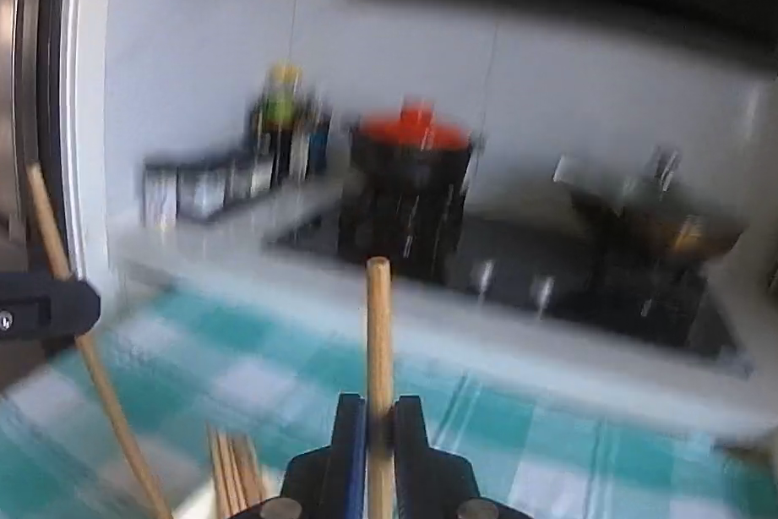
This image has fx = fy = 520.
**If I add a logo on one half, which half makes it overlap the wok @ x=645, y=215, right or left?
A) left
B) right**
B) right

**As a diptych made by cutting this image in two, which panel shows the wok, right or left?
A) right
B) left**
A) right

